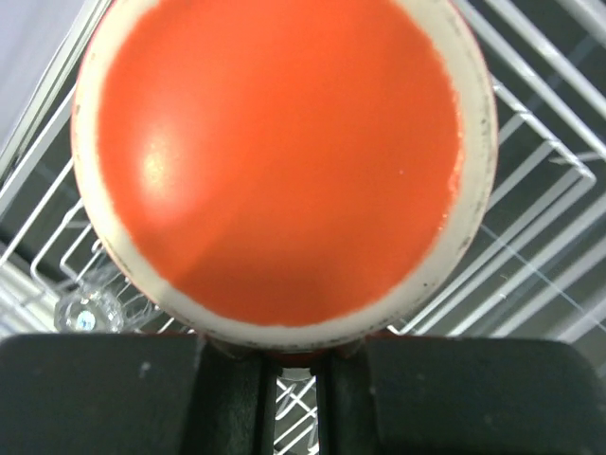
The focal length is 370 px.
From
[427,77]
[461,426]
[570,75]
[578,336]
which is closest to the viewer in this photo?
[461,426]

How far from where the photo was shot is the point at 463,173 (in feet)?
0.214

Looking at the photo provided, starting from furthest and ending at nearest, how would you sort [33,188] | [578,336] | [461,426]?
[33,188], [578,336], [461,426]

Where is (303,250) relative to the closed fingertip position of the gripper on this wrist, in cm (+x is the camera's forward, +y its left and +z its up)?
(-8.3, -0.3, 1.4)

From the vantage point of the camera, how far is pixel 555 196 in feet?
0.998

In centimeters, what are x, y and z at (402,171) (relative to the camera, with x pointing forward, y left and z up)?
(6.5, -1.7, 1.0)

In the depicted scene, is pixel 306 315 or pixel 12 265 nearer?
pixel 306 315

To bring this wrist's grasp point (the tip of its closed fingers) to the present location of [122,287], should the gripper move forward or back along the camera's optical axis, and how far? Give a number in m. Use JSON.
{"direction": "forward", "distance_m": 0.142}

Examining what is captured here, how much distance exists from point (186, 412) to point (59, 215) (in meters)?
0.397

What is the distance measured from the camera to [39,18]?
0.312m

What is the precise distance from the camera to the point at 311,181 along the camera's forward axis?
66 millimetres

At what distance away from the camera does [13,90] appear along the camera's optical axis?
33.3 centimetres

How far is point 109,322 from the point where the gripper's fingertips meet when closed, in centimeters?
19.7

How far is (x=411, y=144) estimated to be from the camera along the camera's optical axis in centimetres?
6.5

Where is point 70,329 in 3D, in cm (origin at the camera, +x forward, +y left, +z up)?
(27.2, 17.3, -7.4)

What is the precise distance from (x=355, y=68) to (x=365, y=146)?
1.4 centimetres

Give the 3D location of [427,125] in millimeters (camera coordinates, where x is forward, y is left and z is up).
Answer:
(65, -22, 18)

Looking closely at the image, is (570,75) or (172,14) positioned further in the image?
(570,75)

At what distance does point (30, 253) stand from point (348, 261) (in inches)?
16.28

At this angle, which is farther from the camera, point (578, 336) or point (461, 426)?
point (578, 336)

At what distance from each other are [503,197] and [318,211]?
293 mm

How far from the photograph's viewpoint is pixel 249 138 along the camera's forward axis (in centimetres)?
6.6

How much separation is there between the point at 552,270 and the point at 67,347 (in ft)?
1.202

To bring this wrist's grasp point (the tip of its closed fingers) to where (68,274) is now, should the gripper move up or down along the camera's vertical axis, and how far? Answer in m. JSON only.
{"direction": "down", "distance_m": 0.026}

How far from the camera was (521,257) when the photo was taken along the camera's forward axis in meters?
0.316

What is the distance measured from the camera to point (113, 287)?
0.282 meters

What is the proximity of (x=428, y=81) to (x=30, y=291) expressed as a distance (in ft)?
1.445
